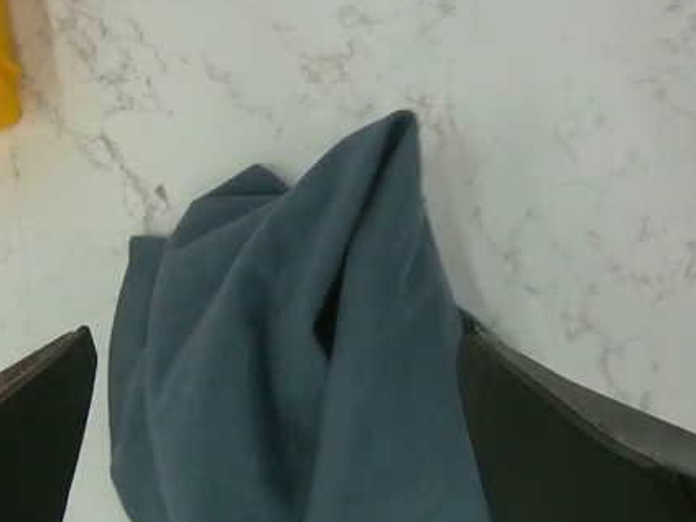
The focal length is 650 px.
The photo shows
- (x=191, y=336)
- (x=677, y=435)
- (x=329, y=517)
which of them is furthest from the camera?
(x=191, y=336)

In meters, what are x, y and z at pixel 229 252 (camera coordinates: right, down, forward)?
(-0.072, -0.005, 0.387)

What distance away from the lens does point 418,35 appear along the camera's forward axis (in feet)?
1.506

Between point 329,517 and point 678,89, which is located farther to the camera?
point 678,89

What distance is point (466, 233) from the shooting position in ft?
1.378

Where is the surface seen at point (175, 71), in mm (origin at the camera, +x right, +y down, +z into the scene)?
(-130, -143, 472)

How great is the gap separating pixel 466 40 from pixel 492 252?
0.502 feet

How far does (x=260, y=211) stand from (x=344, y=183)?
0.073 metres

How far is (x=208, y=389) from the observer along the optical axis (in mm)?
350

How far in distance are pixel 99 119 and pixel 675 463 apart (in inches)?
18.49

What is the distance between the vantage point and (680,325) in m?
0.394

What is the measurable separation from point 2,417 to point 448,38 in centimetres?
42.1

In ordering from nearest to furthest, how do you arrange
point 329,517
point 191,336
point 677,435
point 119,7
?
point 677,435
point 329,517
point 191,336
point 119,7

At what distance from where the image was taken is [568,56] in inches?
17.47

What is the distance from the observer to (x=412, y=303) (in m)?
0.352

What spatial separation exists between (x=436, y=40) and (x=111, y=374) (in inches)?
12.65

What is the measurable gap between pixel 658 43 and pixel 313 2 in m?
0.237

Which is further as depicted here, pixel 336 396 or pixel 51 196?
pixel 51 196

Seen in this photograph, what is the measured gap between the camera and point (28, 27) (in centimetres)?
49.8

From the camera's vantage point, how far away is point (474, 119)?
439 mm

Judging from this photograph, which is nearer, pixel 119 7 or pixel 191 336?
pixel 191 336

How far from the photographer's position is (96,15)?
49.3 centimetres

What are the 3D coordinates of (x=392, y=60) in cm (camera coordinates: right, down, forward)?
(3.0, -14.1, 45.6)
